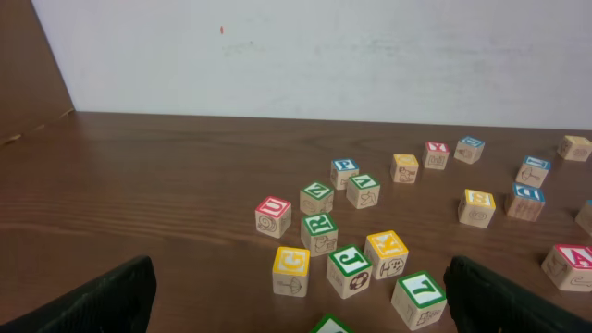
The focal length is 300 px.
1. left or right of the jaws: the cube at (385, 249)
right
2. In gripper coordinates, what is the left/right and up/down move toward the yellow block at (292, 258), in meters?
left: 0.004 meters, then down: 0.120 meters
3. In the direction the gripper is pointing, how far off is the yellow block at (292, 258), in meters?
~0.135 meters
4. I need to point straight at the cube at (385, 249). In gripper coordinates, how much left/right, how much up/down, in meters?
right: 0.082 meters, then down: 0.120 meters
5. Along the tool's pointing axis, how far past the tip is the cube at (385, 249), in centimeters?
~14.7 centimeters
